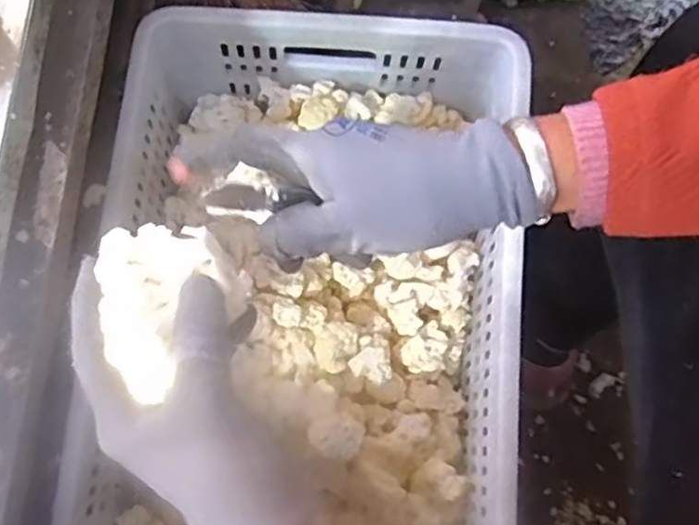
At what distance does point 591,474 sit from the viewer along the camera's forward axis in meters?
0.783

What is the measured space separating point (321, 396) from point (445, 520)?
0.506ft

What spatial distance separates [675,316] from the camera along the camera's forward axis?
1.291ft

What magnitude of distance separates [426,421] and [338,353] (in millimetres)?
103

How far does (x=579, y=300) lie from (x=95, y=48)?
428 mm

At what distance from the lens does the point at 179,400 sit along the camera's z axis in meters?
0.290

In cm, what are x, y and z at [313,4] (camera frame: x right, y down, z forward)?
(-5.0, -34.4, 91.7)

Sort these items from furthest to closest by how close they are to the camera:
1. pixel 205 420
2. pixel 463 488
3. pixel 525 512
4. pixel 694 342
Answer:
pixel 525 512
pixel 463 488
pixel 694 342
pixel 205 420

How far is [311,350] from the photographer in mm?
618

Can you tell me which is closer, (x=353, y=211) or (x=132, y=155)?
(x=353, y=211)

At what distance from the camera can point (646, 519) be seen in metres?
0.397

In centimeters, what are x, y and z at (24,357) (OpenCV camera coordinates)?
(-21.0, 6.1, 41.7)

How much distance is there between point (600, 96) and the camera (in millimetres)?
320

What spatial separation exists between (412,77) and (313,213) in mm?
406

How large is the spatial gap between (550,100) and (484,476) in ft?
1.775

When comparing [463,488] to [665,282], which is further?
[463,488]

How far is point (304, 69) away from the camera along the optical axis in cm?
68.2

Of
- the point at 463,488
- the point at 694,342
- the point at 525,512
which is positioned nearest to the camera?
the point at 694,342

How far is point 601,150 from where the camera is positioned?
11.85 inches

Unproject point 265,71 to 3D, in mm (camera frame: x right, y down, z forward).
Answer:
(-86, -192, 684)

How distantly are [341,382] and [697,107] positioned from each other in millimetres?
399

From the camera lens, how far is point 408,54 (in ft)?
2.136

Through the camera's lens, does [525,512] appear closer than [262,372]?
No
